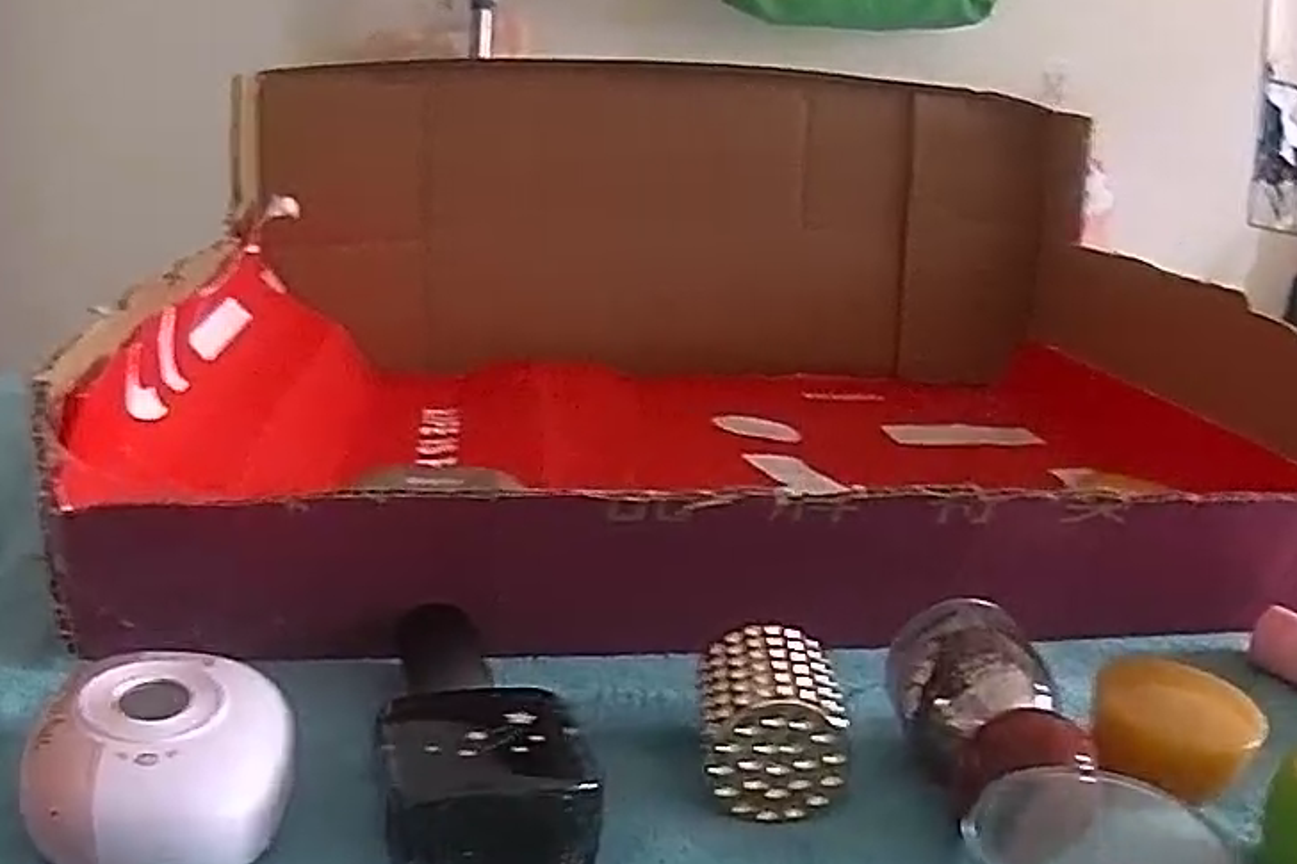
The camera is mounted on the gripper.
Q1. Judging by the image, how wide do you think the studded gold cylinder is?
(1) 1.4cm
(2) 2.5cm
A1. (2)

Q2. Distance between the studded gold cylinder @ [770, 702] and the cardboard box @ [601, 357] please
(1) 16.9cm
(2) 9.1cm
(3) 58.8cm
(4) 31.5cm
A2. (4)

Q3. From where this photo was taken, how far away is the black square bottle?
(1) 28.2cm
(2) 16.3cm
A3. (2)

